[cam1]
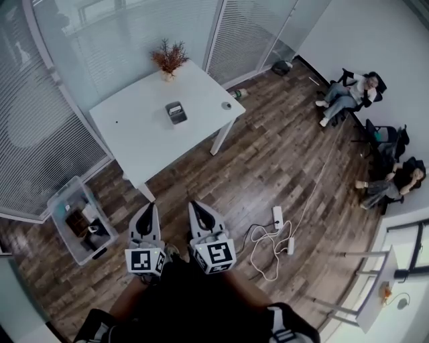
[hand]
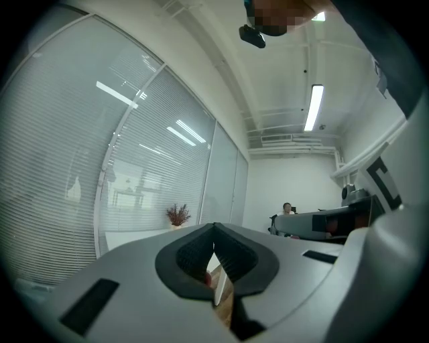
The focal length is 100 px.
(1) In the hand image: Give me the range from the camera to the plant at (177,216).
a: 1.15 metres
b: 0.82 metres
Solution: b
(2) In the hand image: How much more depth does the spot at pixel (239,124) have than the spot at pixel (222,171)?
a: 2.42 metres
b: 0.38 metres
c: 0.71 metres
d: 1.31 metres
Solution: c
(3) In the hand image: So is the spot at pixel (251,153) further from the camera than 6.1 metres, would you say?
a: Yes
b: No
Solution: b
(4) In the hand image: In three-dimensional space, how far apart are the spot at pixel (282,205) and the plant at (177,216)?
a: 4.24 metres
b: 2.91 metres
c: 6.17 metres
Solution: b
